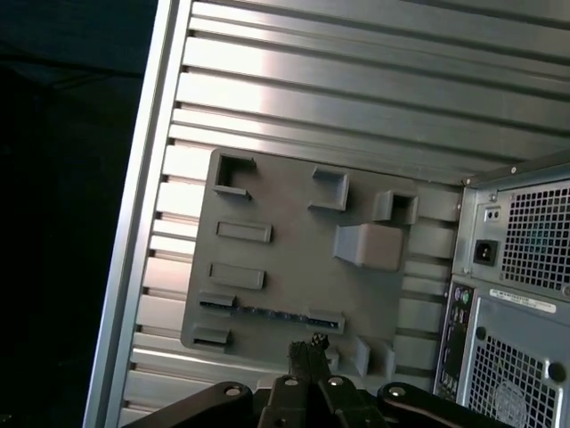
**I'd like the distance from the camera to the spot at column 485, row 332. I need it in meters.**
0.293 meters

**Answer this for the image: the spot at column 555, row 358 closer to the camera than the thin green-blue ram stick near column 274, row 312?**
Yep

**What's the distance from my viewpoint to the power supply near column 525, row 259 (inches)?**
11.0 inches

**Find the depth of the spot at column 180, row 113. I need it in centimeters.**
37.7 centimeters

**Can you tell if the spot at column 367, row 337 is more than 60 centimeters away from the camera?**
Nope

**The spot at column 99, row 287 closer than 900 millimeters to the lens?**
Nope

